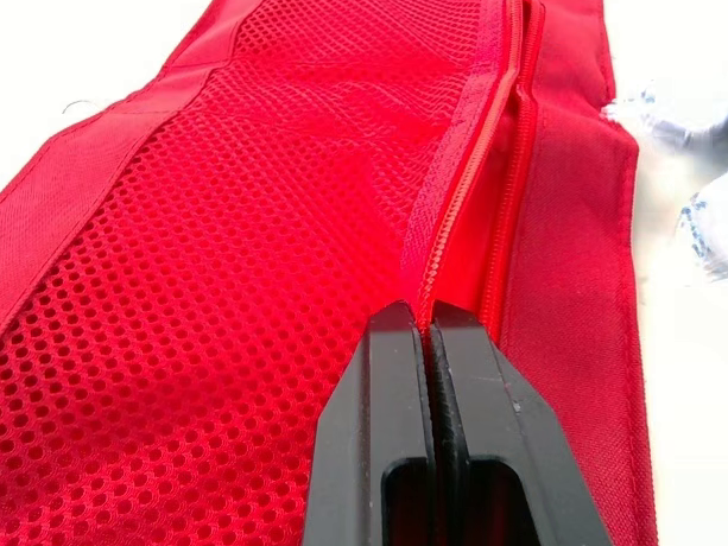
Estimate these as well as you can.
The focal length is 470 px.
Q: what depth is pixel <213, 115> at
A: 148mm
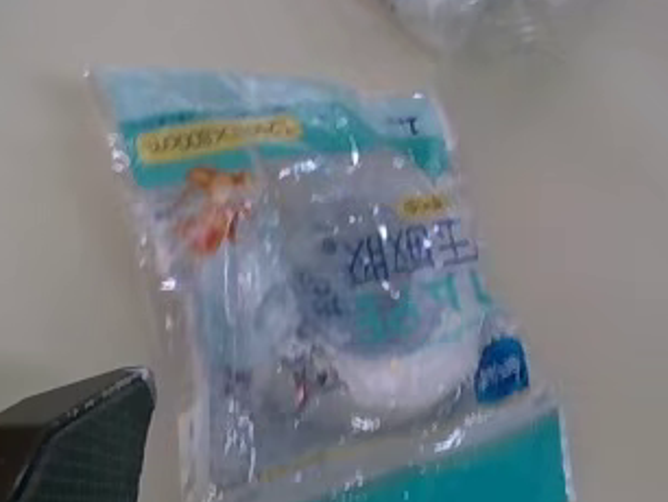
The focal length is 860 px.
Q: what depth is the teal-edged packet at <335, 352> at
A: 139mm
